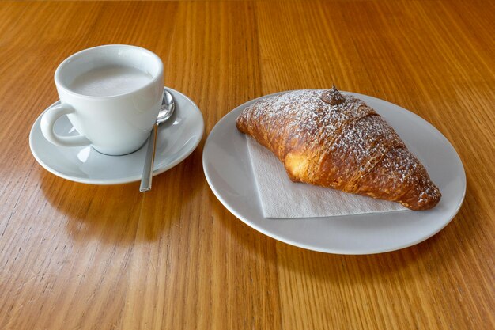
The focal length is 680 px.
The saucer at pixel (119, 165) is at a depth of 55 cm.
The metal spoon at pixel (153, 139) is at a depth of 57 cm.
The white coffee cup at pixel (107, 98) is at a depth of 51 cm.
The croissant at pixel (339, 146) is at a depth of 51 cm.
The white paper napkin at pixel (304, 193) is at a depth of 52 cm.
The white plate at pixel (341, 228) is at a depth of 49 cm.
